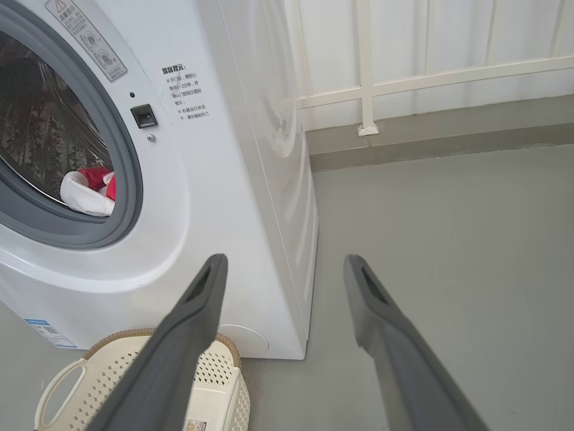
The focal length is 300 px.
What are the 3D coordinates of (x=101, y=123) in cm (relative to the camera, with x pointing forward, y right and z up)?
(29.4, -19.3, 9.6)

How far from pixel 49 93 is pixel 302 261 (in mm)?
587

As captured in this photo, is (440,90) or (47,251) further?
(440,90)

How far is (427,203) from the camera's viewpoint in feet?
2.667

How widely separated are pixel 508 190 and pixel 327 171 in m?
0.527

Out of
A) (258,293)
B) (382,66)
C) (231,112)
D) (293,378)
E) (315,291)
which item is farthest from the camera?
(382,66)

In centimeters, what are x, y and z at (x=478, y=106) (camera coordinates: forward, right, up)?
(109.7, 70.8, 40.4)

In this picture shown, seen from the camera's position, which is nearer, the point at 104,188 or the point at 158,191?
the point at 158,191

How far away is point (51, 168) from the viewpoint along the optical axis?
0.503 m

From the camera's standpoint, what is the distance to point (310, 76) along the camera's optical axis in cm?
106.3

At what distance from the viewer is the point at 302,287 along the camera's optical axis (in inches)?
20.81

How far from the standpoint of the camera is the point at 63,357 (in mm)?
638

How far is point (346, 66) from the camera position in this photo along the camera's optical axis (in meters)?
1.033

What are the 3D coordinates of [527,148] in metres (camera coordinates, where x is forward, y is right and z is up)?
(0.923, 0.746, 0.208)

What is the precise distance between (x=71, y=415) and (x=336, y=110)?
1133 mm

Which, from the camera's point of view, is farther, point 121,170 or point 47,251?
point 47,251

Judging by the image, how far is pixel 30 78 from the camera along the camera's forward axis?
20.46 inches

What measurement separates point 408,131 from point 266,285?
2.927 feet

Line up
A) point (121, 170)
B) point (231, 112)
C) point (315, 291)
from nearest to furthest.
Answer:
point (231, 112), point (121, 170), point (315, 291)

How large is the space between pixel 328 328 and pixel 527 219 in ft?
1.750

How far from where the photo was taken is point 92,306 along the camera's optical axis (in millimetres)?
488

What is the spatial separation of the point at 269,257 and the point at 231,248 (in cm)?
4.9

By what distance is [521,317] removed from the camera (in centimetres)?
51.0
